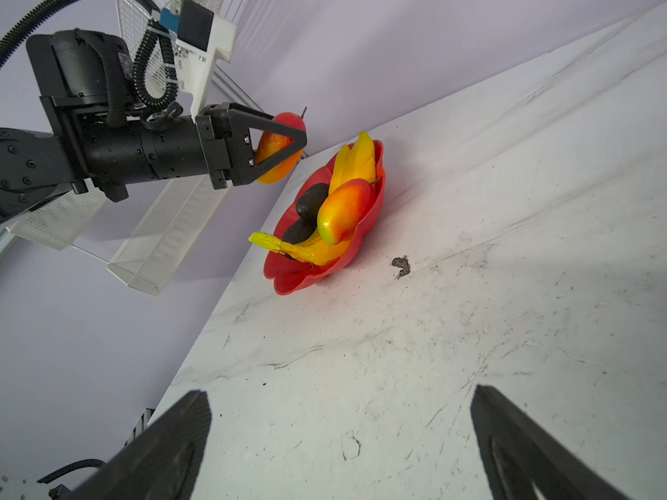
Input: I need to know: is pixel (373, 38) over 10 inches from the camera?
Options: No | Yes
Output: Yes
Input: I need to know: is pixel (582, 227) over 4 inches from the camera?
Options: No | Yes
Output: Yes
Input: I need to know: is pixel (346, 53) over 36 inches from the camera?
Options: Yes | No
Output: No
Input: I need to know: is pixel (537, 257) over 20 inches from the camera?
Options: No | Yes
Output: No
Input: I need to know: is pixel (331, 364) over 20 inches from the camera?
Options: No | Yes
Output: No
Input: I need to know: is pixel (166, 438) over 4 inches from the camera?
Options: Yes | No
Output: No
